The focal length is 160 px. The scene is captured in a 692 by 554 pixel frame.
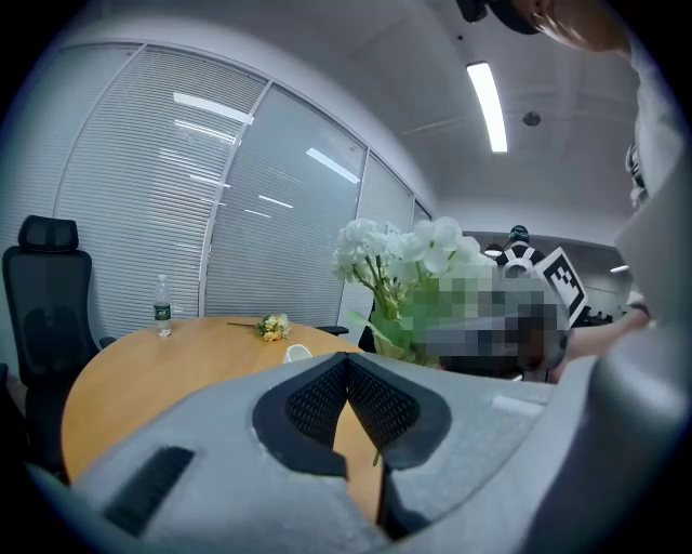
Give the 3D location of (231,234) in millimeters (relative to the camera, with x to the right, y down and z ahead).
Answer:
(-673, -238, 829)

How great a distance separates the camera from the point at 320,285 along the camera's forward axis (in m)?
1.326

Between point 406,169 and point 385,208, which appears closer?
point 385,208

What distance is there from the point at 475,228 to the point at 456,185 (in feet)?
3.450

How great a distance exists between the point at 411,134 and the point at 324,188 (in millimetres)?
2199

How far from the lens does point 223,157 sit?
69.5 cm

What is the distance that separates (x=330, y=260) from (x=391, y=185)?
1.306m

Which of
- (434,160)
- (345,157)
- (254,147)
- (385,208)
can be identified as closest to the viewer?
(254,147)

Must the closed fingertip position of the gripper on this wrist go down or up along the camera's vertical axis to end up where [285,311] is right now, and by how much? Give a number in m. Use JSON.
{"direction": "down", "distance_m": 0.214}

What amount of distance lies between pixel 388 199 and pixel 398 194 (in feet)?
0.897

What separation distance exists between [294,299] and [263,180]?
85.0 cm

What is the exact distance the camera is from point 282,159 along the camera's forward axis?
94.2 cm

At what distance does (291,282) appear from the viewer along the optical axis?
1.146m

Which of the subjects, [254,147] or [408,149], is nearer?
[254,147]

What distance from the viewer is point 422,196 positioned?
2465mm

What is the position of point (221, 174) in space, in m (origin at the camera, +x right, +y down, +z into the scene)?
(-0.723, -0.578, 0.715)

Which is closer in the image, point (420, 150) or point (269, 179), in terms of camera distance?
point (269, 179)

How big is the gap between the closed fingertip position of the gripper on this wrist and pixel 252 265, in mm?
1030

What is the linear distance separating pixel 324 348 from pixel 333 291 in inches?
30.35

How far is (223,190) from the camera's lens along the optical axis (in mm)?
746

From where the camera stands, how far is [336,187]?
128.7 cm

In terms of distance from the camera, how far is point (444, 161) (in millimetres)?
2757

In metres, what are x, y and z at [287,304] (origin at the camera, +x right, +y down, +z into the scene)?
(-0.434, 0.218, 1.141)

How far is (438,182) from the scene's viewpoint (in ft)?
9.861

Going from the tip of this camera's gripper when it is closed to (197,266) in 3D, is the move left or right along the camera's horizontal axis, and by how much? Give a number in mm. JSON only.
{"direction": "left", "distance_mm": 838}

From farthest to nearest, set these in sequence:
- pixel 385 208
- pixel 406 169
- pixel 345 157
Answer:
pixel 406 169
pixel 385 208
pixel 345 157

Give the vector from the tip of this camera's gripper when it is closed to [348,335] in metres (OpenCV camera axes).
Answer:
(0.014, 0.587, 1.531)
